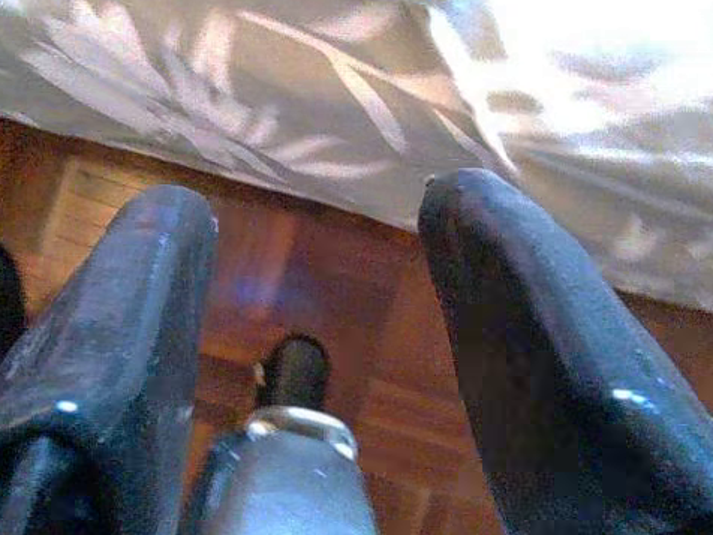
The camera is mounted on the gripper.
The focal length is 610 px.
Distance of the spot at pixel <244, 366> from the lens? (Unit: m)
Approximately 0.690 m.
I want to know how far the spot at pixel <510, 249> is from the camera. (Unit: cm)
It's 7.5 cm away.
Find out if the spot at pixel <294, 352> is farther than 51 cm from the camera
yes
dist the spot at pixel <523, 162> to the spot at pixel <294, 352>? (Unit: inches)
About 15.9 in.
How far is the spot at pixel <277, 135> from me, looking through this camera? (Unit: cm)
Maybe 34.7 cm.
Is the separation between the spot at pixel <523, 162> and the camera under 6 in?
no
